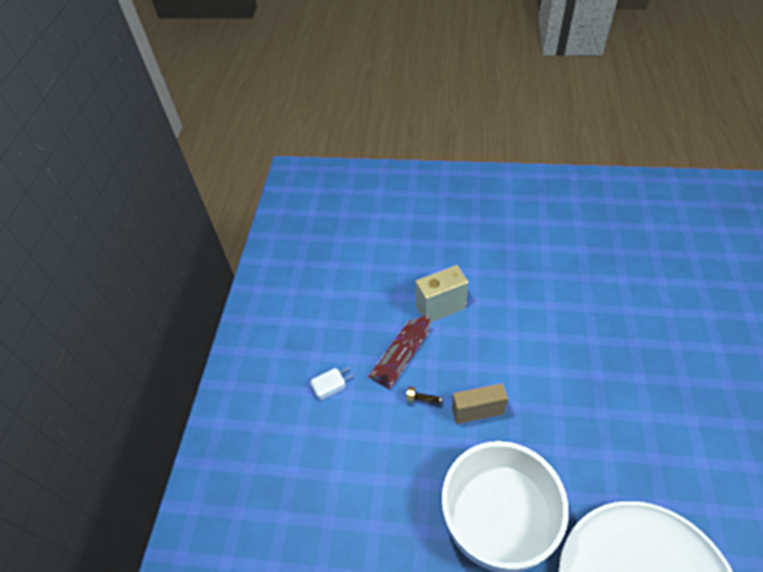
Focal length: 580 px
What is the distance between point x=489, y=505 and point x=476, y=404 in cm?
About 11.7 centimeters
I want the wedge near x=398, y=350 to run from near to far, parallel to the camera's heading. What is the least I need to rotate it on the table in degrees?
About 37 degrees
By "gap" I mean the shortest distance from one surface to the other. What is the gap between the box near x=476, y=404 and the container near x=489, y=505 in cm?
About 5.3 centimeters
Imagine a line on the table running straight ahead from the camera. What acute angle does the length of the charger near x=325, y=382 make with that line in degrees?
About 66 degrees
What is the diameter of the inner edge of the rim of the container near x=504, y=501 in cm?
About 12.5 centimeters
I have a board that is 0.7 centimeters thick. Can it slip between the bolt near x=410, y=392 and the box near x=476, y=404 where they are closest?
Yes
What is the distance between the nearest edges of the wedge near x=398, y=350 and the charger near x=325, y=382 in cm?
About 1.8 centimeters
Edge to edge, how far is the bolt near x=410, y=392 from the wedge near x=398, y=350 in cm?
About 2.4 centimeters
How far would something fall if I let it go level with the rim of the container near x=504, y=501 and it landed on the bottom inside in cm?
About 4.9 centimeters
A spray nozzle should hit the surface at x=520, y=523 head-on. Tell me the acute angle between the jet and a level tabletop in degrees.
About 90 degrees
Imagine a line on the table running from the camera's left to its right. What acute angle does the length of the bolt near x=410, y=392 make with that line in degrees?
About 13 degrees
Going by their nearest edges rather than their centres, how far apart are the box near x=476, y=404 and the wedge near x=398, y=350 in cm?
About 8.4 centimeters
